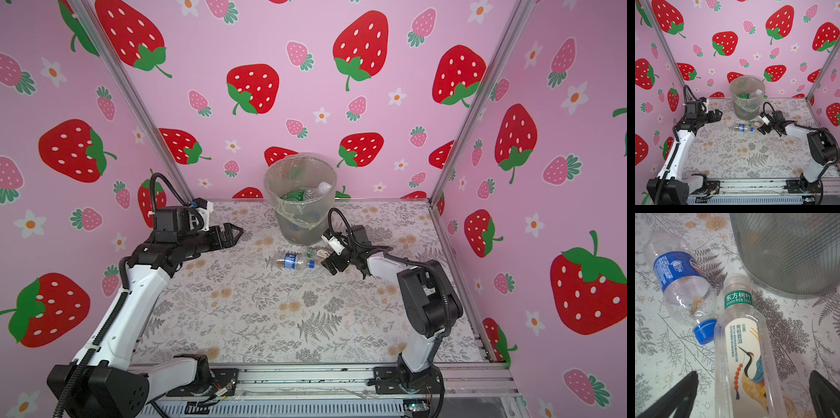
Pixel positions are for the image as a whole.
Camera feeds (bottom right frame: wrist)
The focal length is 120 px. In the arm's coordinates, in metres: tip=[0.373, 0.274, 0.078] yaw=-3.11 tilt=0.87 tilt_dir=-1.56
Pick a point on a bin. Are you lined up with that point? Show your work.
Bin: at (813, 248)
Spot straight below the gripper: (752, 378)
Error right in the picture: about 0.058 m
Error up in the picture: about 0.105 m
Picture right, in the arm's axes = (cos(yaw), sin(yaw)) = (cos(-3.11), sin(-3.11)) = (-1.000, -0.032)
Picture up, in the arm's axes = (-sin(yaw), cos(yaw)) = (0.032, -1.000)
Move = error right * picture right + error up * picture up = 0.058 * (-1.000, -0.032) + 0.105 * (0.032, -1.000) = (-0.055, -0.107) m
Target = tip + move = (0.373, 0.274) + (-0.055, -0.107) = (0.318, 0.167) m
Length of the move = sqrt((-0.055)^2 + (-0.107)^2) = 0.120 m
Lined up (within 0.02 m)? 0.120 >= 0.02, so no
